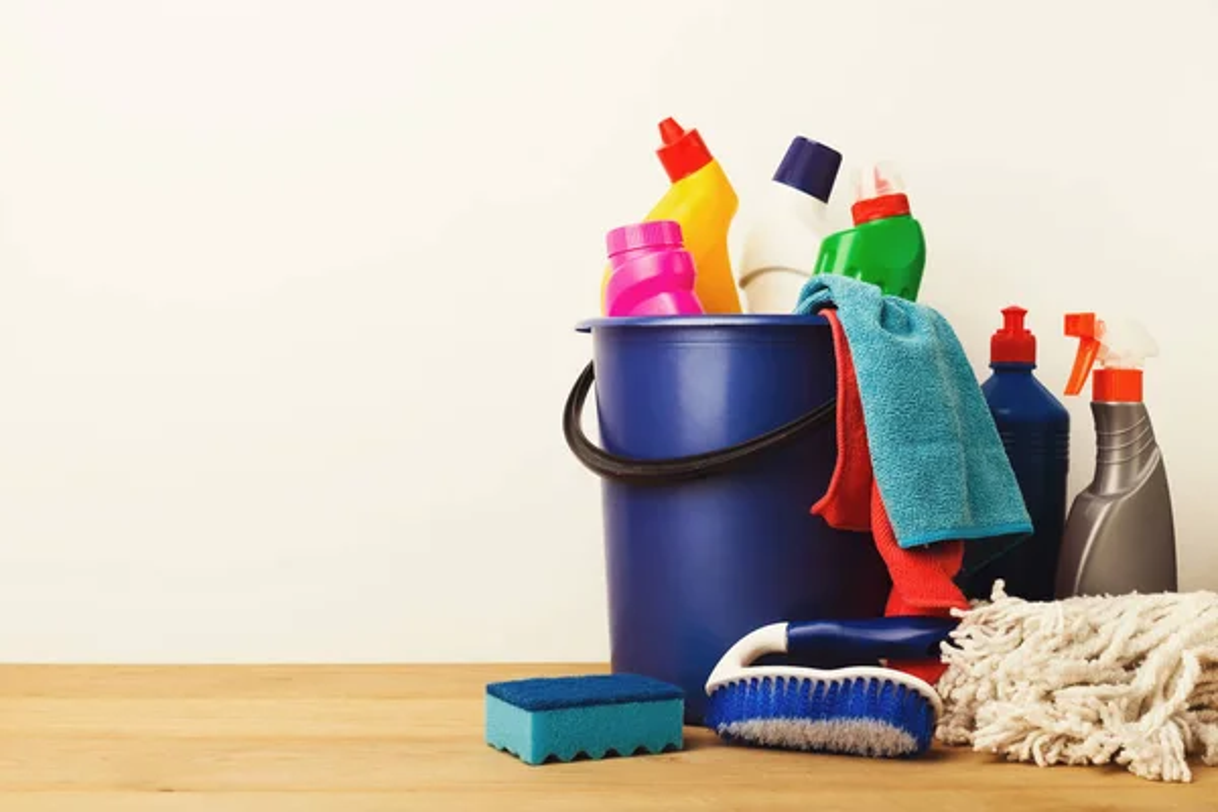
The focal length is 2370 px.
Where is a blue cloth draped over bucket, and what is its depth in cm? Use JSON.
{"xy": [922, 419], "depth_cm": 145.0}
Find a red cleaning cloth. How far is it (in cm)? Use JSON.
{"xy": [869, 516], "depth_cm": 148.4}
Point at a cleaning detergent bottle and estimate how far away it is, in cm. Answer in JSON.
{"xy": [1030, 465], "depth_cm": 164.5}
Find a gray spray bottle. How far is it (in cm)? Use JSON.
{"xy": [1123, 474], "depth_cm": 158.2}
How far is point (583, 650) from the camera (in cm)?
176.4
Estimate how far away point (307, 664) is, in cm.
174.4
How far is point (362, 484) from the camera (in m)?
1.751
